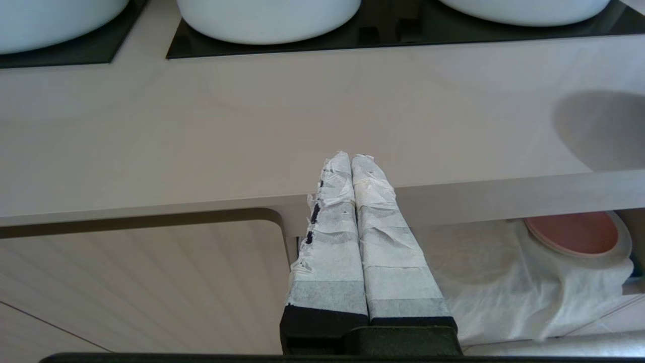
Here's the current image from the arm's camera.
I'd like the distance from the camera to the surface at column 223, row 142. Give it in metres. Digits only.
0.380
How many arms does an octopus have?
An octopus has eight arms.
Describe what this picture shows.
A robot gripper points toward a pale countertop with rounded white objects at the back, and below the counter there is an open space holding white material and a round pink item.
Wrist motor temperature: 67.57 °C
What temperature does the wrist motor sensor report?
The wrist motor sensor reports 67.57 °C.
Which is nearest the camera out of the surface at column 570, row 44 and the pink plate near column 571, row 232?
surface at column 570, row 44
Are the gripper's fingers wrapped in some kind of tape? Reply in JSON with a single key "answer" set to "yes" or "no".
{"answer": "yes"}
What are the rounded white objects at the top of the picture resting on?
They are resting on flat, shiny black surfaces.
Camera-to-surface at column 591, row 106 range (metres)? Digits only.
0.419
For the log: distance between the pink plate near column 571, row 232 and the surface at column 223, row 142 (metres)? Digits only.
0.816
